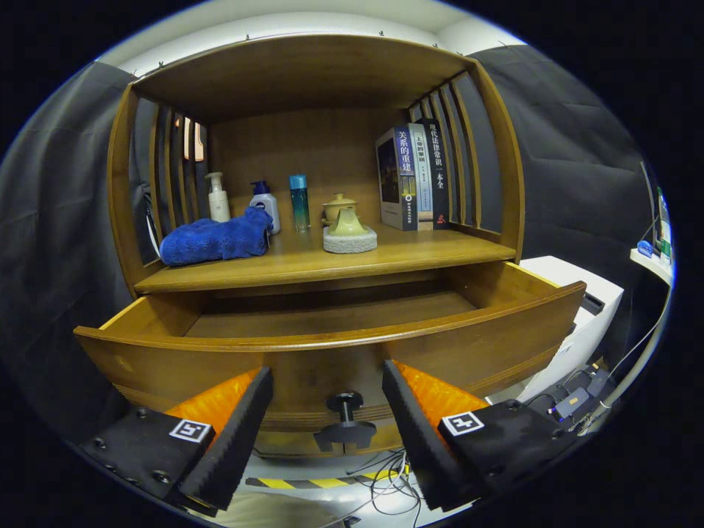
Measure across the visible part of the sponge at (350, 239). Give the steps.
Actual span ≈ 7.3 cm
Edge pixels: (323, 240), (376, 239)
Span in the image = √((376 − 323)² + (240 − 239)²) = 53 px
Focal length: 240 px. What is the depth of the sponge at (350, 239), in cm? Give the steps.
Distance = focal length × actual span ÷ span in the image = 240 × 7.3 ÷ 53 = 33.1 cm
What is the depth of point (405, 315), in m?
0.368
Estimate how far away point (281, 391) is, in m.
0.143
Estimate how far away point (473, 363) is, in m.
0.145
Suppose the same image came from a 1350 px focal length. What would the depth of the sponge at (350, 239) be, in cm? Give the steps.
Distance = focal length × actual span ÷ span in the image = 1350 × 7.3 ÷ 53 = 185.9 cm
